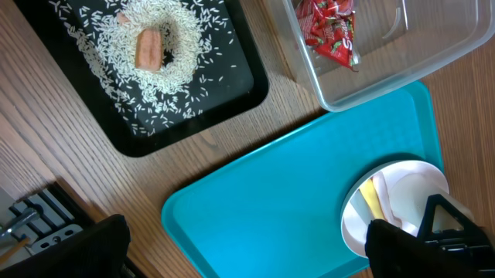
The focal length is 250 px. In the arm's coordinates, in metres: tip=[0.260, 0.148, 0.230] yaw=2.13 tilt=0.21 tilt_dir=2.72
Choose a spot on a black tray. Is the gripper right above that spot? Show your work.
Black tray: at (229, 101)
Where the gripper would land: (215, 104)
Error right in the picture ≈ 0.017 m
Error up in the picture ≈ 0.002 m
Picture right, in the arm's axes = (cos(yaw), sin(yaw)) = (cos(2.13), sin(2.13)) = (-0.531, 0.848)
Picture up, in the arm's axes = (-sin(yaw), cos(yaw)) = (-0.848, -0.531)
Move = error right × picture right + error up × picture up = 0.017 × (-0.531, 0.848) + 0.002 × (-0.848, -0.531) = (-0.011, 0.013) m
Goal = tip + move = (0.260, 0.148) + (-0.011, 0.013) = (0.249, 0.161) m
Distance to move = √((-0.011)² + 0.013²) = 0.017 m
Lined up (within 0.02 m)? 0.017 < 0.02, so yes
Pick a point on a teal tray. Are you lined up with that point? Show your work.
Teal tray: at (251, 220)
Where the gripper would land: (215, 104)
Error right in the picture ≈ 0.048 m
Error up in the picture ≈ -0.181 m
Picture right, in the arm's axes = (cos(yaw), sin(yaw)) = (cos(2.13), sin(2.13)) = (-0.531, 0.848)
Picture up, in the arm's axes = (-sin(yaw), cos(yaw)) = (-0.848, -0.531)
Move = error right × picture right + error up × picture up = 0.048 × (-0.531, 0.848) + (-0.181) × (-0.848, -0.531) = (0.128, 0.137) m
Goal = tip + move = (0.260, 0.148) + (0.128, 0.137) = (0.388, 0.285) m
Distance to move = √(0.128² + 0.137²) = 0.187 m
Lined up (within 0.02 m)? 0.187 ≥ 0.02, so no
